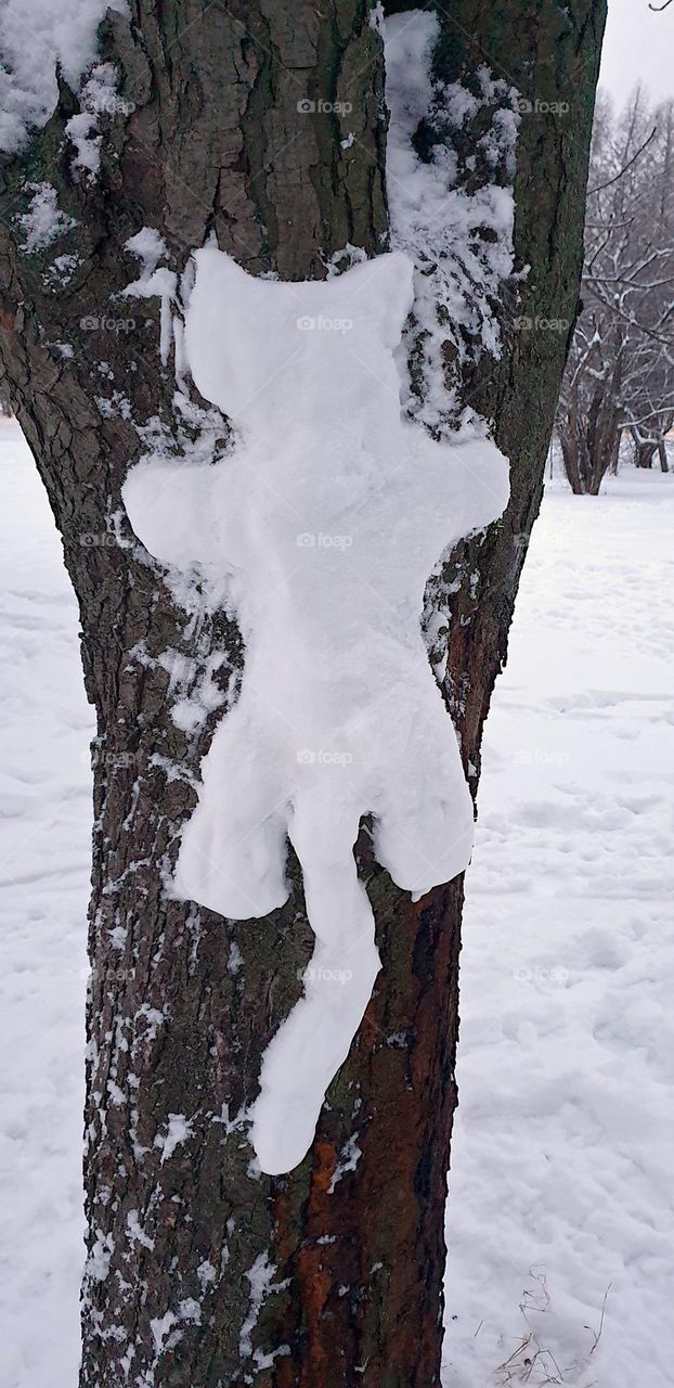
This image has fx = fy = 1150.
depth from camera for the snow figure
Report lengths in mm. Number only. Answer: 1076
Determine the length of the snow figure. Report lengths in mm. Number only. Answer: 840
